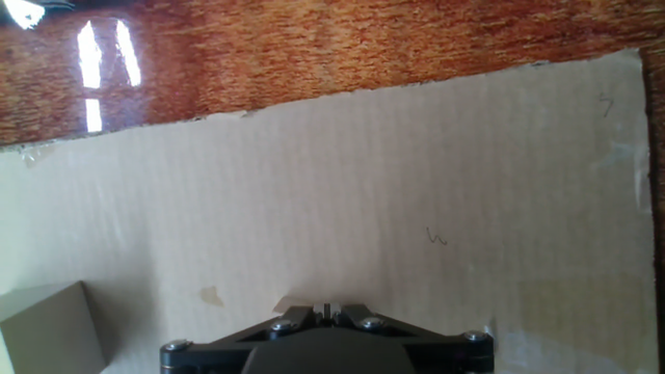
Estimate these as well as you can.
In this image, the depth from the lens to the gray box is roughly two hundred sixty-eight millimetres.
